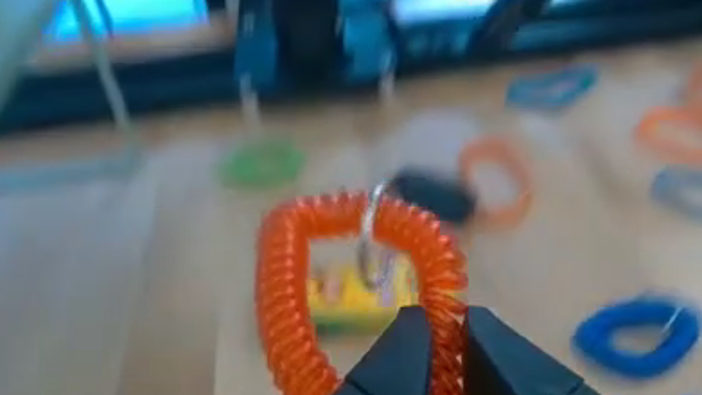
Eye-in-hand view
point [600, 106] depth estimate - 42.3 cm
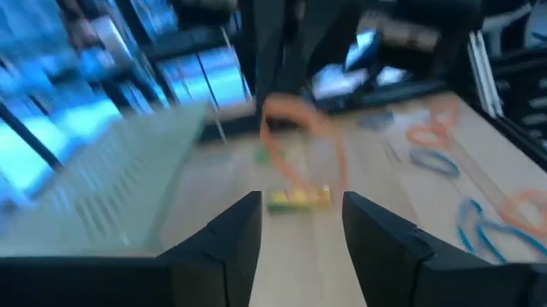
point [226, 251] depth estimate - 6.1 cm
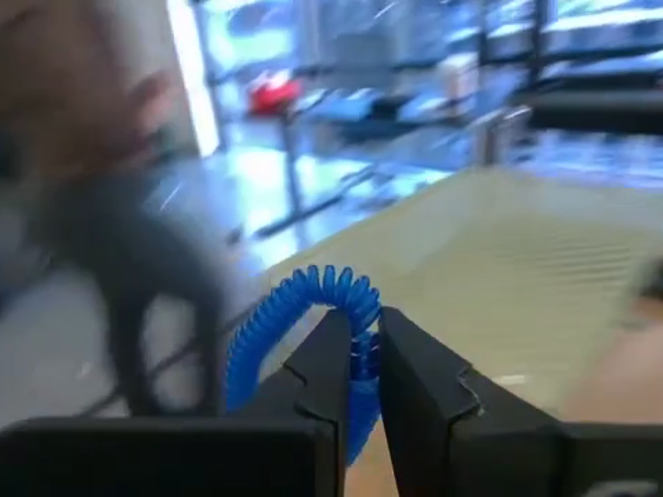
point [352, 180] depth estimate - 279.4 cm
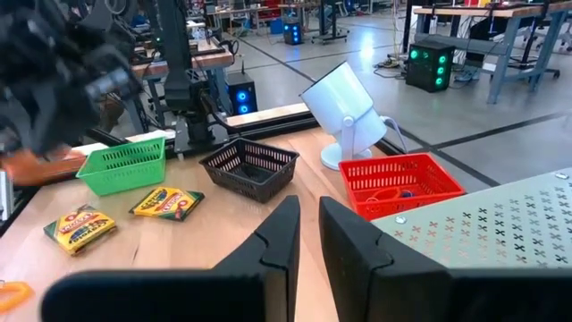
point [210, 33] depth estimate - 224.8 cm
